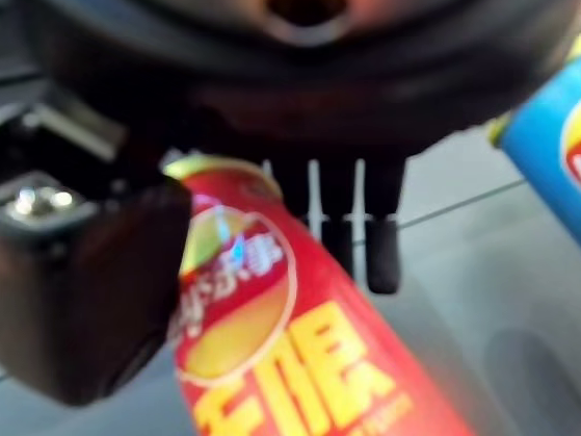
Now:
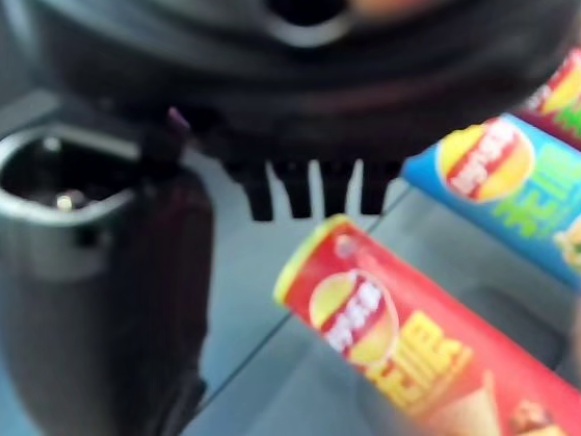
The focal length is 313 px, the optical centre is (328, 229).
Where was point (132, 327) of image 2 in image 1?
on the gripper
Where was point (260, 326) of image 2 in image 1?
hidden
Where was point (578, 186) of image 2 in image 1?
out of view
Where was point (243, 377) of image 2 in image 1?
hidden
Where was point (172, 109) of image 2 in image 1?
on the gripper
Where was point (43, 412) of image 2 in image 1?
on the gripper
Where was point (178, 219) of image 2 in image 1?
on the gripper
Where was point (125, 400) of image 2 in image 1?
on the gripper
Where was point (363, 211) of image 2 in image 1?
on the gripper
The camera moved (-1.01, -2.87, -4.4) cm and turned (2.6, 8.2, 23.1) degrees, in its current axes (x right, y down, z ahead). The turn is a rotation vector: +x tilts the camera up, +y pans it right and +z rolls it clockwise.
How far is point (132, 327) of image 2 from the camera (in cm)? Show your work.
In image 1: it moves with the camera, so can't triangulate
Depth ≈ 6.3 cm
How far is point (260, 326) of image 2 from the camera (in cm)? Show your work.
In image 1: hidden, so can't triangulate
Depth ≈ 28.9 cm
